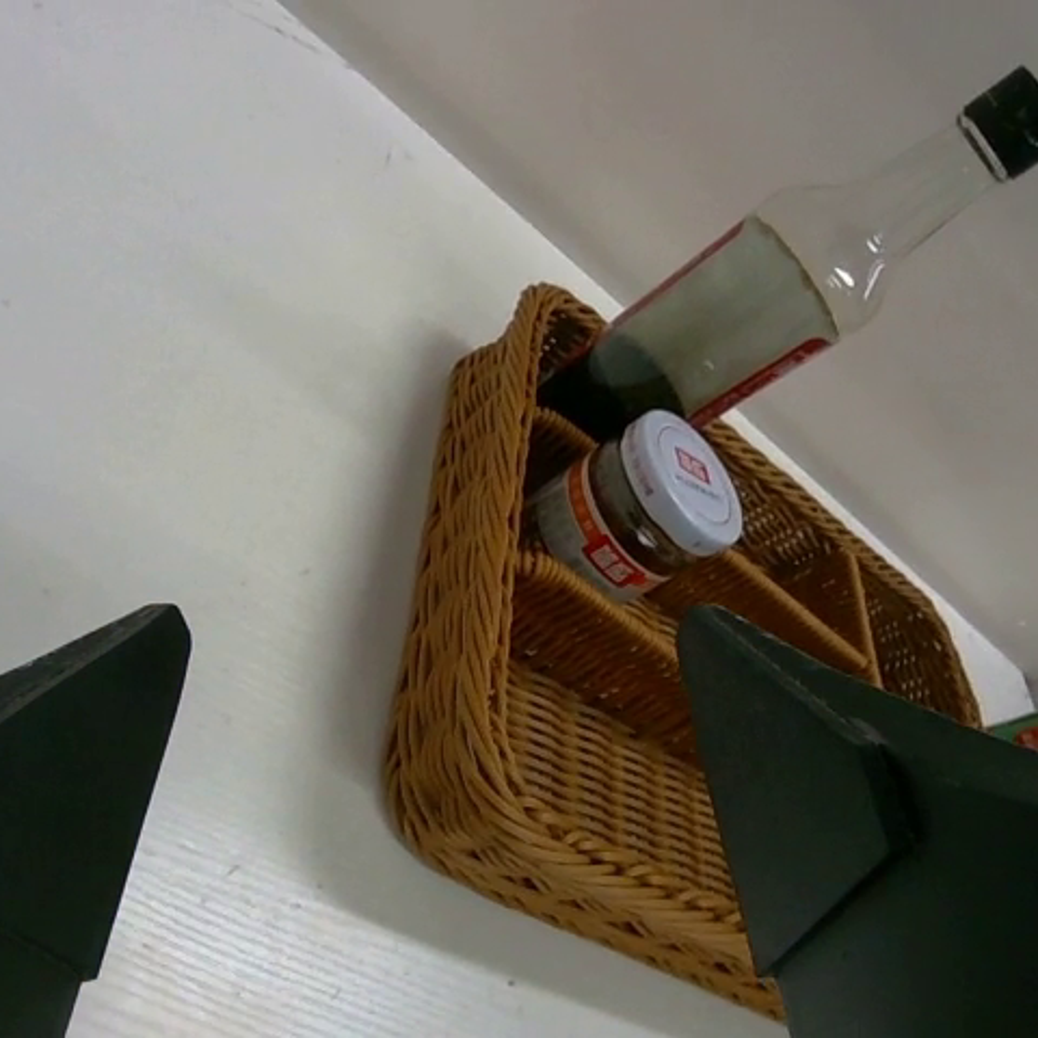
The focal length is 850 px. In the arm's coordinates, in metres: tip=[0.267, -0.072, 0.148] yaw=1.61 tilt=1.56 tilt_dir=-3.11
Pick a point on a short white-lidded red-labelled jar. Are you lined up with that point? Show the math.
Short white-lidded red-labelled jar: at (647, 507)
Going straight down, the gripper lands at: (120, 831)
Gap right in the image ≈ 0.131 m
Gap up in the image ≈ 0.123 m
Image right, in the arm's axes = (cos(yaw), sin(yaw)) = (cos(1.61), sin(1.61)) = (-0.039, 0.999)
Image up, in the arm's axes = (-sin(yaw), cos(yaw)) = (-0.999, -0.039)
Move = gap right × image right + gap up × image up = 0.131 × (-0.039, 0.999) + 0.123 × (-0.999, -0.039) = (-0.128, 0.126) m
Goal = tip + move = (0.267, -0.072) + (-0.128, 0.126) = (0.139, 0.054) m
Distance to move = √((-0.128)² + 0.126²) = 0.180 m
Lined up (within 0.02 m)? 0.180 ≥ 0.02, so no
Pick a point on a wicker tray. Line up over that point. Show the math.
Wicker tray: at (584, 680)
Going straight down, the gripper lands at: (120, 831)
Gap right in the image ≈ 0.169 m
Gap up in the image ≈ 0.094 m
Image right, in the arm's axes = (cos(yaw), sin(yaw)) = (cos(1.61), sin(1.61)) = (-0.039, 0.999)
Image up, in the arm's axes = (-sin(yaw), cos(yaw)) = (-0.999, -0.039)
Move = gap right × image right + gap up × image up = 0.169 × (-0.039, 0.999) + 0.094 × (-0.999, -0.039) = (-0.100, 0.165) m
Goal = tip + move = (0.267, -0.072) + (-0.100, 0.165) = (0.167, 0.093) m
Distance to move = √((-0.100)² + 0.165²) = 0.193 m
Already lined up (within 0.02 m)? 0.193 ≥ 0.02, so no
